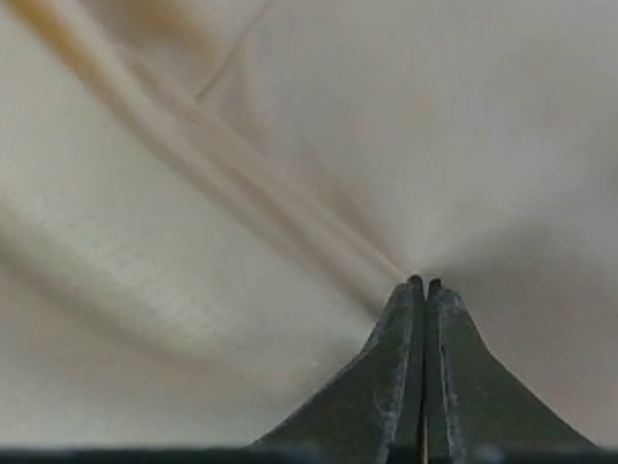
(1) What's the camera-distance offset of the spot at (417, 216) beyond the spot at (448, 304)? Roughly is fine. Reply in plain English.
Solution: From the camera, the spot at (417, 216) is more distant than the spot at (448, 304) by 2 centimeters.
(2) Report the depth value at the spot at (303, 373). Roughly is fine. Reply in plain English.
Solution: The z-distance from the camera to the spot at (303, 373) is 15 centimeters.
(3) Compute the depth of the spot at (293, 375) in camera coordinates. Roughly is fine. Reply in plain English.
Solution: The spot at (293, 375) sits 15 centimeters from the camera.
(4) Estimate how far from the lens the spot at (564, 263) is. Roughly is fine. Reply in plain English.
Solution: The spot at (564, 263) is at a depth of 15 centimeters.
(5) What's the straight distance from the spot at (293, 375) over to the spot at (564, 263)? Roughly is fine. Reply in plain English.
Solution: The spot at (564, 263) lies at a distance from the spot at (293, 375) of about 6 centimeters.
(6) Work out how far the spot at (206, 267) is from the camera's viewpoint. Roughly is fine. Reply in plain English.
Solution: The picture puts the spot at (206, 267) at a depth of 15 centimeters.
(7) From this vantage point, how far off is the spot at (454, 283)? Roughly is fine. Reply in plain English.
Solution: The estimated depth of the spot at (454, 283) from the camera is 15 centimeters.
